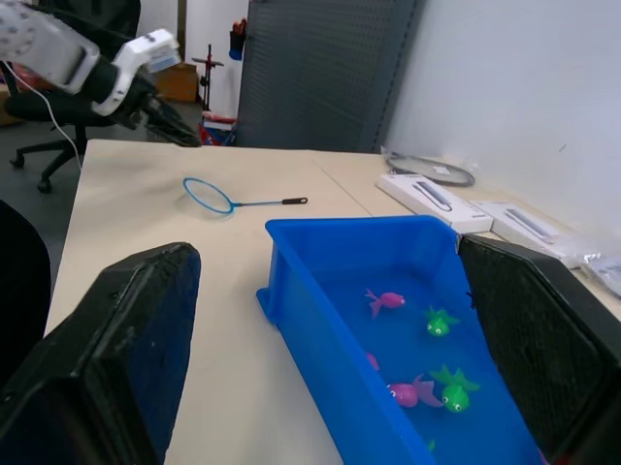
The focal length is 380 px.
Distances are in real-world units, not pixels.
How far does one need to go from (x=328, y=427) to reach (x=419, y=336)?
0.12m

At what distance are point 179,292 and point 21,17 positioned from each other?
418 millimetres

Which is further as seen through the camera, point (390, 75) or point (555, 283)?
point (390, 75)

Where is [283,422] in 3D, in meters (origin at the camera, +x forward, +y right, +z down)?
(0.251, -0.018, 0.129)

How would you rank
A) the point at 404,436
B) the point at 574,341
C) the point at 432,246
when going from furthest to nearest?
the point at 432,246 → the point at 404,436 → the point at 574,341

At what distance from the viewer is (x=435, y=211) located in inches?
22.91

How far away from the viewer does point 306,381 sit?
27.7 cm

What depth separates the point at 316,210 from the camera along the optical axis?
55.4 cm

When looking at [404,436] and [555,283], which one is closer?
[555,283]

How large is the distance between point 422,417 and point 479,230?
0.42 metres

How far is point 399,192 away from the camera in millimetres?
636

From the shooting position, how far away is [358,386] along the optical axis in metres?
0.21

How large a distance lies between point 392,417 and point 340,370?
0.169 ft

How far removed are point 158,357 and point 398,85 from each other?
112.7 cm

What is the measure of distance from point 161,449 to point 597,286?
2.003 feet

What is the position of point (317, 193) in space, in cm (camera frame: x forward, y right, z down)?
(61.7, 1.0, -5.8)

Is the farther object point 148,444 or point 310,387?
point 310,387

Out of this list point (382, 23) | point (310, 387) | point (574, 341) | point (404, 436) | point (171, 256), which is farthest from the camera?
point (382, 23)

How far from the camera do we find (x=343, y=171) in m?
0.73

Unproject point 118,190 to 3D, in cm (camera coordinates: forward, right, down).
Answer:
(46.7, -23.8, -4.8)

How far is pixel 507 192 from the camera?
2.678 ft

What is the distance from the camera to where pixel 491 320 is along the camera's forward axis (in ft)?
0.27

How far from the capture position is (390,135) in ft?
3.91
